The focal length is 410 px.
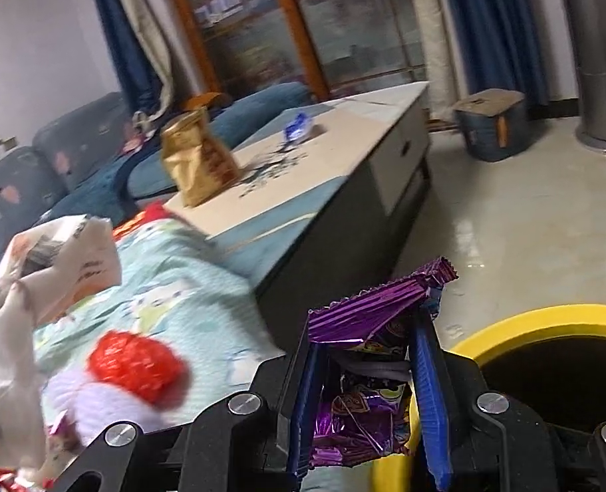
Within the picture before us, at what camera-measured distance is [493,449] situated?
0.066 m

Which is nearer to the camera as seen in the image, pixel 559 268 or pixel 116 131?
pixel 559 268

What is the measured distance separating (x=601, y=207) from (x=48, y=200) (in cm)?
310.6

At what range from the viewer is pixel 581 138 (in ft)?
4.682

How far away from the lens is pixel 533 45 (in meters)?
1.499

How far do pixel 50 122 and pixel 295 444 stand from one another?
3460mm

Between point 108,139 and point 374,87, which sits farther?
point 108,139

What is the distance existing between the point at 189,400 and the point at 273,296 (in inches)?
16.91

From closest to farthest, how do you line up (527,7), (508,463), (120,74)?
(508,463) < (527,7) < (120,74)

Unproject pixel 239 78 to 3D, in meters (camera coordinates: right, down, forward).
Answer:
(-0.494, -1.209, 2.805)

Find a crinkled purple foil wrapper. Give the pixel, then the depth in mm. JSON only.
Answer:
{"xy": [376, 333], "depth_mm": 111}

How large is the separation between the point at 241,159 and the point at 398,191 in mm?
562

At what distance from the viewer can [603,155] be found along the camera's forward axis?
4.258ft

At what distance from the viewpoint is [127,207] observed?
2223 mm

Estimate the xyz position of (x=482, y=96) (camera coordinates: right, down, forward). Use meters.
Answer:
(0.797, -0.681, 1.635)

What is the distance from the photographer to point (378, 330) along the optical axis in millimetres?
103

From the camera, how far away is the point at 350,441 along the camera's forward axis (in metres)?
0.101

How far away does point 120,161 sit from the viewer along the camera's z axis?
2485 mm
